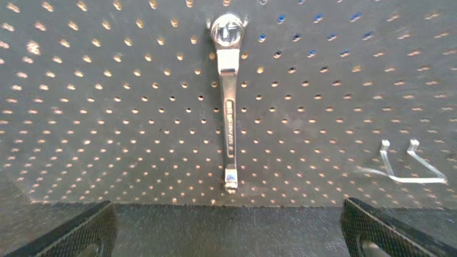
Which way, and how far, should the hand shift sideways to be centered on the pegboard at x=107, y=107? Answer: left by 120 millimetres
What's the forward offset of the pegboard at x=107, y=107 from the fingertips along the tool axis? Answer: about 129 millimetres
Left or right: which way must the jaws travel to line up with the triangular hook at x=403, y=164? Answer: right
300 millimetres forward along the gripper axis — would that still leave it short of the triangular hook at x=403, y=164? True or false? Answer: false
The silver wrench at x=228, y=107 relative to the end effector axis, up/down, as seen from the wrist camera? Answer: up by 4 millimetres
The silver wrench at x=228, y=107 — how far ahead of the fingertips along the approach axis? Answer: about 113 millimetres
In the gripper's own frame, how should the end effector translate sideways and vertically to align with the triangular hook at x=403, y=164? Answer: right by 188 millimetres and down by 72 millimetres
